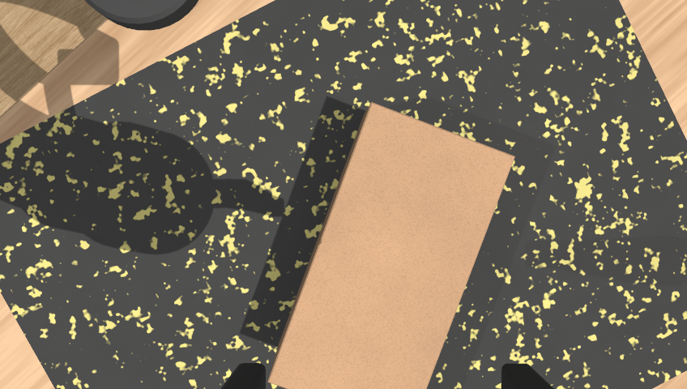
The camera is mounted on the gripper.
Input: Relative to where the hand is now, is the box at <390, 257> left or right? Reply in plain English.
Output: Going by the photo, right.
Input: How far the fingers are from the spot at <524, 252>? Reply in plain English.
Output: Estimated at 10.4 inches.
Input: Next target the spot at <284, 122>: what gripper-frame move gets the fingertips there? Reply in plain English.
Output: You'd move 2.2 inches left, 3.4 inches up and 9.2 inches forward.
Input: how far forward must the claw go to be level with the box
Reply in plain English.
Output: 6.4 inches forward.
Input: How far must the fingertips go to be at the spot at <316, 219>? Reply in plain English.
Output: About 9.3 inches straight-line.
